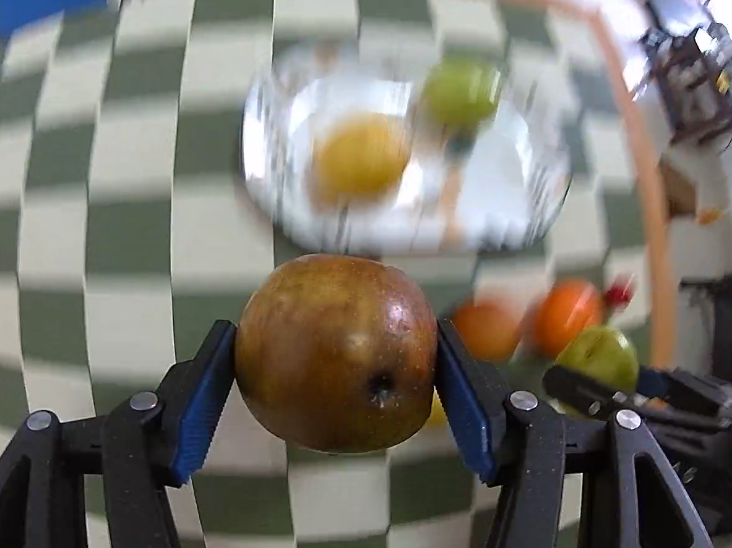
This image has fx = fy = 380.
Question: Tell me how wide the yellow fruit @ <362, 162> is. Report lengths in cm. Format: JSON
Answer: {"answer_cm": 6.8}

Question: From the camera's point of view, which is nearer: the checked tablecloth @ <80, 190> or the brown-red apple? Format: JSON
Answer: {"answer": "brown-red apple"}

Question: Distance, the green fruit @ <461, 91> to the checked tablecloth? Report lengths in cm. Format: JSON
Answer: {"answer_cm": 33.5}

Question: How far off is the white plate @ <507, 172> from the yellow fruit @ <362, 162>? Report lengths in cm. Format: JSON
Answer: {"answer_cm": 15.6}

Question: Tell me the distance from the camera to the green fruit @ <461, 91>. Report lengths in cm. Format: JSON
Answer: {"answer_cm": 27.1}

